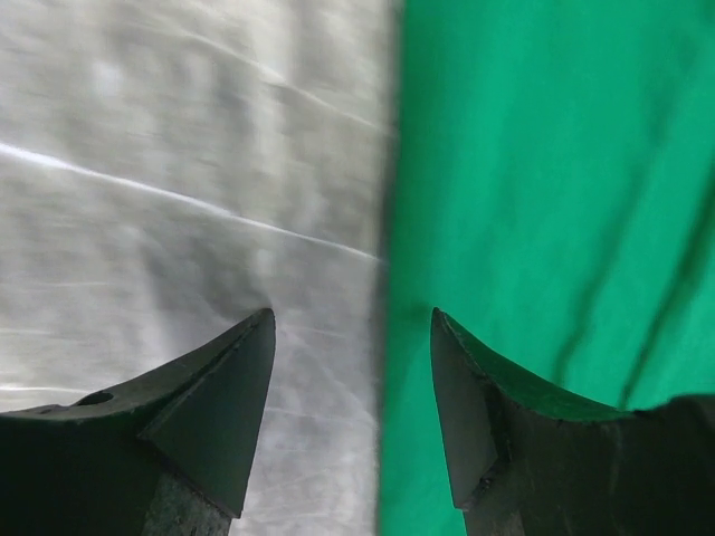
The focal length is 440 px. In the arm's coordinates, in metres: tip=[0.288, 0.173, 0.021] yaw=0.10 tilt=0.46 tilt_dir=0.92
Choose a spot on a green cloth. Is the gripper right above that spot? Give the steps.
Green cloth: pixel (554, 222)
Where the gripper would land: (342, 303)
Error right in the image ≈ 0.082 m
Error up in the image ≈ 0.021 m
Image right, in the arm's axes = (cos(yaw), sin(yaw)) = (cos(0.10), sin(0.10)) = (0.995, 0.100)
Image up, in the arm's axes = (-sin(yaw), cos(yaw)) = (-0.100, 0.995)
Move = error right × image right + error up × image up = 0.082 × (0.995, 0.100) + 0.021 × (-0.100, 0.995) = (0.079, 0.029) m
Target = tip + move = (0.288, 0.173) + (0.079, 0.029) = (0.367, 0.202) m
Length of the move = √(0.079² + 0.029²) = 0.084 m
Lined up (within 0.02 m)? 0.084 ≥ 0.02, so no
